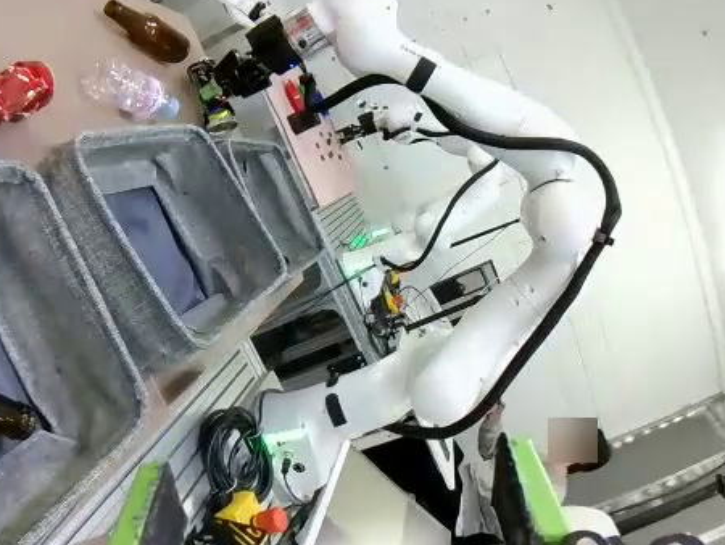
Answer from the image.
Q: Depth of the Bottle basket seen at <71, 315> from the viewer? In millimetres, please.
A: 407 millimeters
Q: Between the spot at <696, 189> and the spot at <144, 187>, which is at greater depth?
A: the spot at <696, 189>
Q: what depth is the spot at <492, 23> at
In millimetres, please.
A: 3193 millimeters
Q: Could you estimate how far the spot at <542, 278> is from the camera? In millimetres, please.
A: 858 millimeters
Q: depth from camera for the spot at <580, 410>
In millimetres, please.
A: 3683 millimeters
